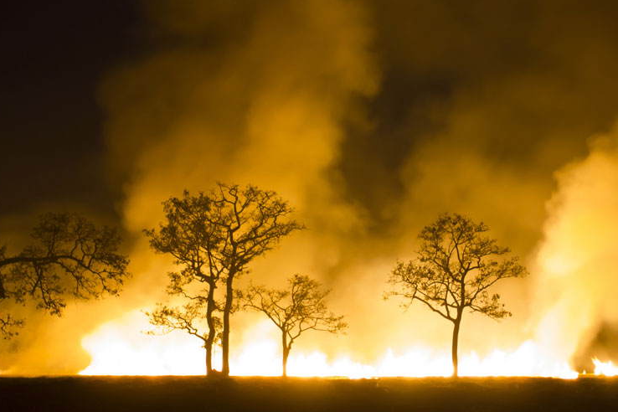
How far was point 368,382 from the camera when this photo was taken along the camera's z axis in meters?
42.8

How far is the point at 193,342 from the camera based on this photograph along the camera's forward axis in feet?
252

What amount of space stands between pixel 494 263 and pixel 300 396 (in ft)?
81.6

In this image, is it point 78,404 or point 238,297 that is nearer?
point 78,404

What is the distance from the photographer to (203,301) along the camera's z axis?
4948 cm

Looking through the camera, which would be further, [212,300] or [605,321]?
[605,321]

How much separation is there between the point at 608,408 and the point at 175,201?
99.6 ft

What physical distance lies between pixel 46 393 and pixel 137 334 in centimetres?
4525

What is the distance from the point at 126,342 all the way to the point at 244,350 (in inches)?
511

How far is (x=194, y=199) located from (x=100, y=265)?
27.7 ft

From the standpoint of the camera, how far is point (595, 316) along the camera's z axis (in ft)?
256

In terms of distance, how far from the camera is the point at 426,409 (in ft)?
101

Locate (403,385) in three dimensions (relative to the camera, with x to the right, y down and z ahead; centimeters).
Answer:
(536, 1022, 3994)

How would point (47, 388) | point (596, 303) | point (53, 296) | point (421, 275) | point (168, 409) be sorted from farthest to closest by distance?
point (596, 303), point (421, 275), point (53, 296), point (47, 388), point (168, 409)

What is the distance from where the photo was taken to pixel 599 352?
74318 mm

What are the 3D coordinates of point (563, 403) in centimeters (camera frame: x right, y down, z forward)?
(1171, 908, 3229)

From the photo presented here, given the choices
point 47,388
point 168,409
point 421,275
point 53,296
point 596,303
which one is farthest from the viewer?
point 596,303

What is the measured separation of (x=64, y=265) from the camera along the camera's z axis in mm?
44210

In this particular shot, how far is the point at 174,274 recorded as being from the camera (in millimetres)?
50559

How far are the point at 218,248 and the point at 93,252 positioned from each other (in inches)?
333

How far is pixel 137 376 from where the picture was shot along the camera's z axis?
4743 centimetres

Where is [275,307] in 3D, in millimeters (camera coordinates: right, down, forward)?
(-2690, 8065, 55498)

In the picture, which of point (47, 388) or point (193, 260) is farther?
point (193, 260)
